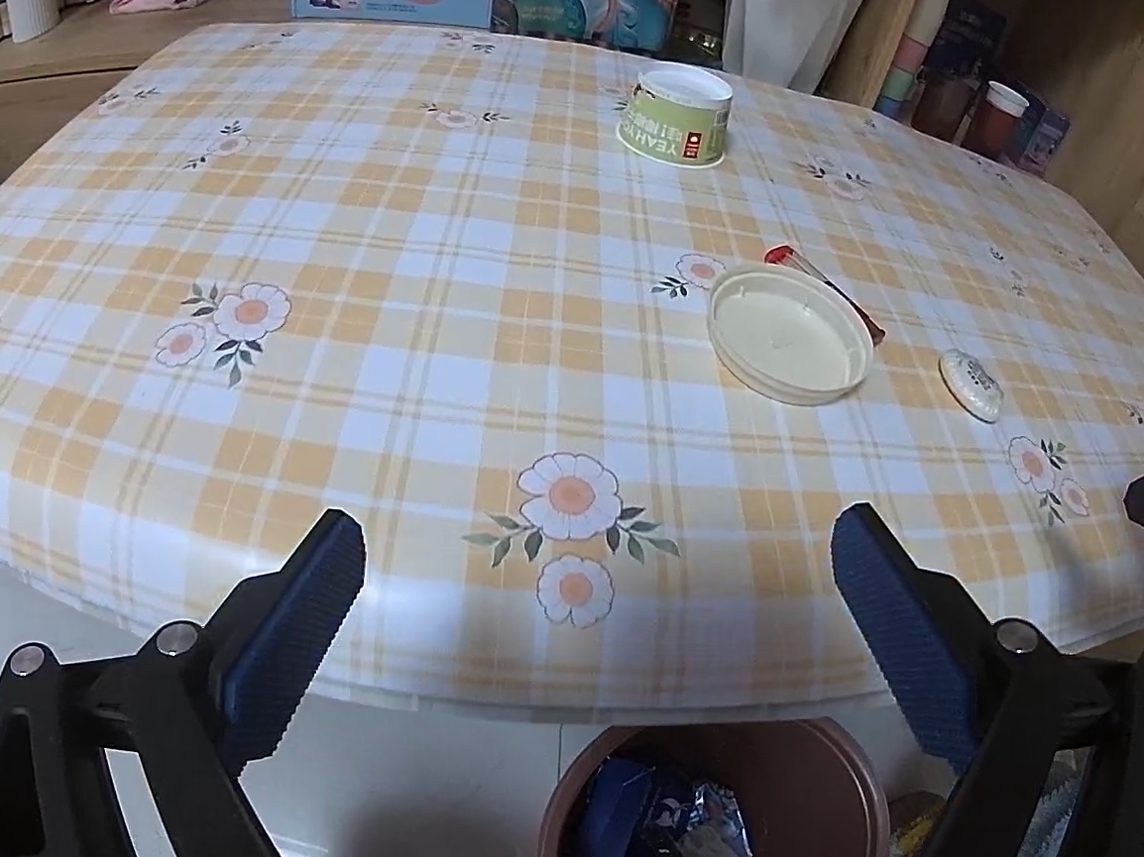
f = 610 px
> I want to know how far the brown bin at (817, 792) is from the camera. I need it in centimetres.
38.6
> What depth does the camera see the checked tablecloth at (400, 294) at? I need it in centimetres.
28.5
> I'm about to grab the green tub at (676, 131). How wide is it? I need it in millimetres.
76
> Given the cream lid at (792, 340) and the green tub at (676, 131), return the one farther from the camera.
green tub
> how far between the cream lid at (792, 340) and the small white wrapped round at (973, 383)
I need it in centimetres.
11.6
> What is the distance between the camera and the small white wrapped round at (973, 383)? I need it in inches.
11.9
